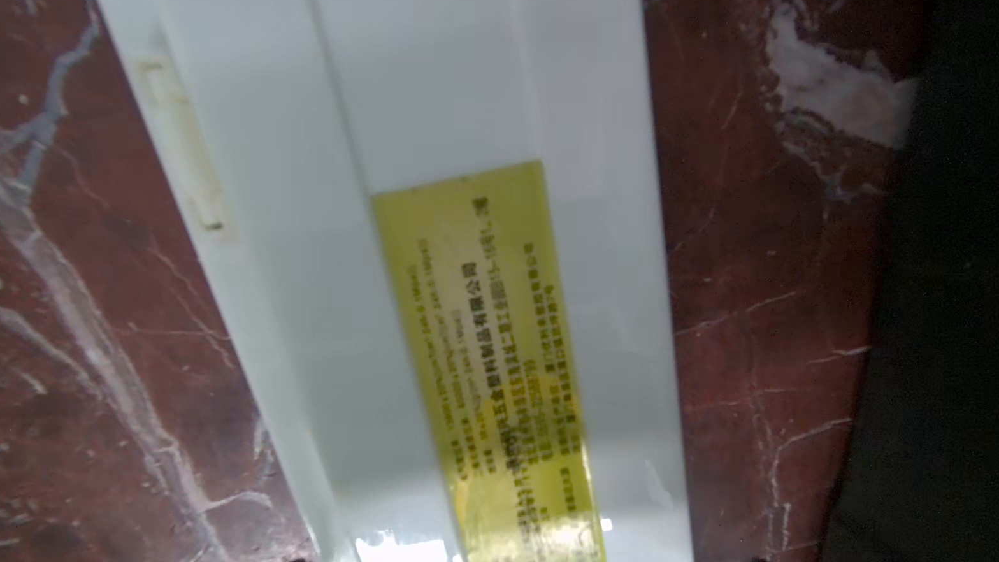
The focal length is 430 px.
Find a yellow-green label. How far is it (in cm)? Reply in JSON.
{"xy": [469, 248], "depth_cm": 7.8}
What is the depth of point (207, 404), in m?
0.11
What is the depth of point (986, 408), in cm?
9.8
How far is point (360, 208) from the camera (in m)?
0.07
